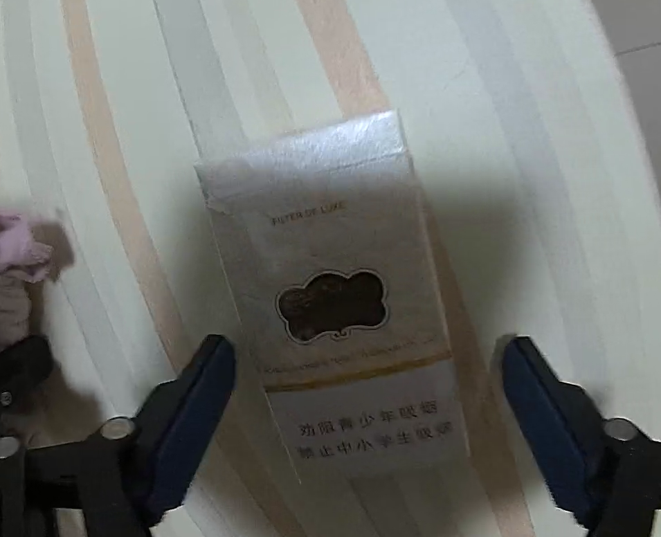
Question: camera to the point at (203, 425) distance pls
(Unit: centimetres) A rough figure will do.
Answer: 9 cm, roughly.

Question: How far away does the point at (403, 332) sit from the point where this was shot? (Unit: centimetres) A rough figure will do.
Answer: 11 cm, roughly.

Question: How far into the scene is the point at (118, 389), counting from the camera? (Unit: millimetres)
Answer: The point at (118, 389) sits about 126 mm away.

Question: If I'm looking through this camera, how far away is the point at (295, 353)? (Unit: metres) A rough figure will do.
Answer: 0.11 m or so.

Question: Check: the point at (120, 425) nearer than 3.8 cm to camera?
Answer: No.

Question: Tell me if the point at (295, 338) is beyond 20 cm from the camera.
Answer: No.

